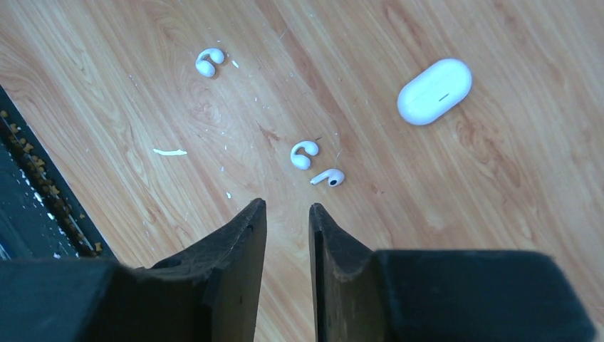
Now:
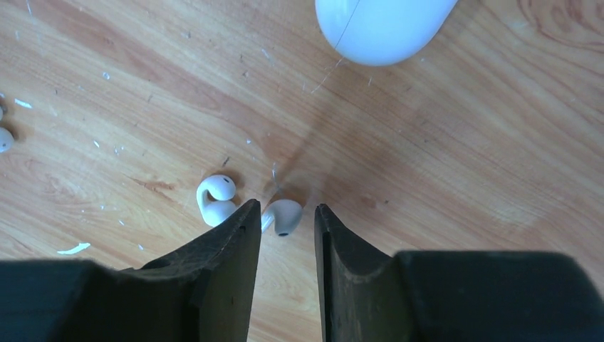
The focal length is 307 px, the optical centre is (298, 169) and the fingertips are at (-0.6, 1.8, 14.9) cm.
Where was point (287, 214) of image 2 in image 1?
[336, 176]
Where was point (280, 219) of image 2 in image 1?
[332, 177]
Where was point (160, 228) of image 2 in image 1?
[249, 160]
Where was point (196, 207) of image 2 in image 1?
[284, 155]
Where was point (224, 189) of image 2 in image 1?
[313, 149]
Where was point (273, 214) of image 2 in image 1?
[328, 174]
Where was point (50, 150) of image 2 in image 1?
[224, 90]
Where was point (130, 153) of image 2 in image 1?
[270, 112]
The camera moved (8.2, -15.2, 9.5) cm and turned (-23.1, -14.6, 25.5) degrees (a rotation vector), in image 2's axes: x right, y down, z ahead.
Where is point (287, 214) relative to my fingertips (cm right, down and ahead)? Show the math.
Same point in image 1: (336, 176)
Lens distortion: small
Corrected for the turn = (336, 176) rotated by (23.1, 14.6, -25.5) degrees = (394, 6)
Parallax in y = 6 - 214 = -208 px
Pixels from centre = 6 - 169 = -163 px
Depth = (focal length * move down - pixels from centre * move ahead) / parallax = (307 * (-15.2) - (-163) * 9.5) / (-208) = (-4666.4 - (-1548.5)) / (-208) = -3117.9 / (-208) = 15.0 cm
Right of the camera = (x - centre x) * depth / focal length = (287 - 298) * 15.0 / 307 = -0.5 cm
Down from the camera = (y - centre y) * depth / focal length = (214 - 169) * 15.0 / 307 = 2.2 cm
From the fingertips = (right, down, depth) - fingertips = (-0.5, 2.2, 15.0) - (-0.6, 1.8, 14.9) = (0.1, 0.4, 0.1) cm
Between the fingers? yes
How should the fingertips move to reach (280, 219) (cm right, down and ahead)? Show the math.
Same point in image 1: (332, 177)
Lens distortion: small
Corrected for the turn = (332, 177) rotated by (23.1, 14.6, -25.5) degrees = (390, 9)
Parallax in y = 9 - 219 = -210 px
Pixels from centre = 9 - 169 = -160 px
Depth = (focal length * move down - pixels from centre * move ahead) / parallax = (307 * (-15.2) - (-160) * 9.5) / (-210) = (-4666.4 - (-1520)) / (-210) = -3146.4 / (-210) = 15.0 cm
Right of the camera = (x - centre x) * depth / focal length = (280 - 298) * 15.0 / 307 = -0.9 cm
Down from the camera = (y - centre y) * depth / focal length = (219 - 169) * 15.0 / 307 = 2.4 cm
From the fingertips = (right, down, depth) - fingertips = (-0.9, 2.4, 15.0) - (-0.6, 1.8, 14.9) = (-0.3, 0.6, 0.1) cm
Between the fingers? yes
